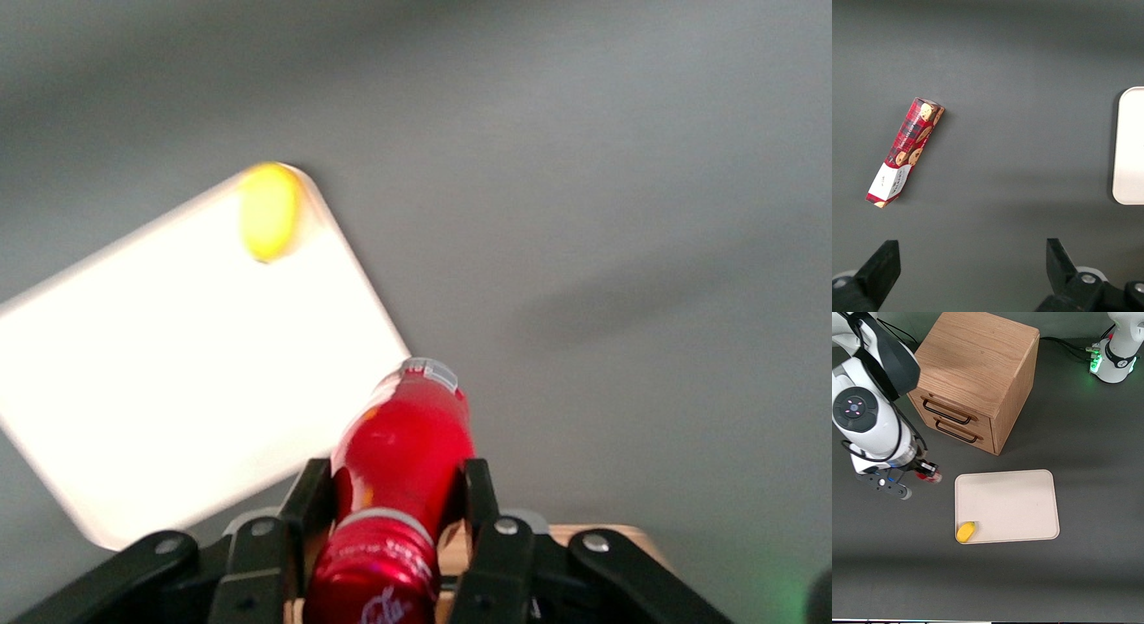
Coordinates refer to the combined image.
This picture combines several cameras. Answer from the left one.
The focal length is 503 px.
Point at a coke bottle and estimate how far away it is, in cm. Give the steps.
Location: (397, 463)
Endpoints: (334, 485), (450, 503)
Size in the image = √((450 - 334)² + (503 - 485)²) = 117 px
Physical size ≈ 3.2 cm
Distance = focal length × physical size / size in the image = 503 × 3.2 / 117 = 13.8 cm
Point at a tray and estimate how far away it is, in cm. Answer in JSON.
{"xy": [168, 364], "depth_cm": 47.7}
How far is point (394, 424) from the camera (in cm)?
14.9
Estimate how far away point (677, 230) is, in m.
0.466
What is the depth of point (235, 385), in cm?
48.2
